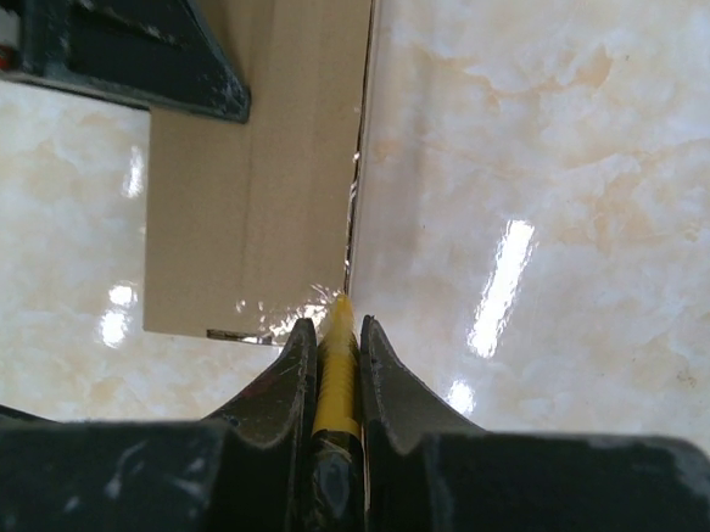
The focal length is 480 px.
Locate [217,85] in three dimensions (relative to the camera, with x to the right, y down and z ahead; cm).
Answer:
(-5.4, -7.1, 18.7)

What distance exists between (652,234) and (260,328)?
8.14 inches

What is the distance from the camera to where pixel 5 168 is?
0.861 ft

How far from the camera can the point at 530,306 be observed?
10.16 inches

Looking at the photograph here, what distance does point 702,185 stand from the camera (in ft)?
0.797

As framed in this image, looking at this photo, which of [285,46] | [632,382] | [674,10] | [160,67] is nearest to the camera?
[160,67]

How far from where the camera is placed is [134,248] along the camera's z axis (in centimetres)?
26.6

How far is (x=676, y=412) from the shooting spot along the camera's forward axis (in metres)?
0.263

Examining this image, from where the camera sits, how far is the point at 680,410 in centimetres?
26.3

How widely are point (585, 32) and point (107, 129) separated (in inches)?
9.95

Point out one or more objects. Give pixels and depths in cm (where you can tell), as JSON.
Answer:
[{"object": "yellow cutter", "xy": [335, 382]}, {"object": "box", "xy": [261, 175], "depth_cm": 20.3}]

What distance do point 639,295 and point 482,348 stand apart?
3.47 inches

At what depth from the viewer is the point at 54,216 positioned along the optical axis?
0.265 m

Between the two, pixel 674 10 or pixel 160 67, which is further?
pixel 674 10

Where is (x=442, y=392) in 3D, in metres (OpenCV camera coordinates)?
(0.049, 0.071, 0.269)

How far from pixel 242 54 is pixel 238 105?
22 millimetres

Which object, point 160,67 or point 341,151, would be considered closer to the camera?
point 160,67

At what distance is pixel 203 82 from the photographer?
7.20 inches
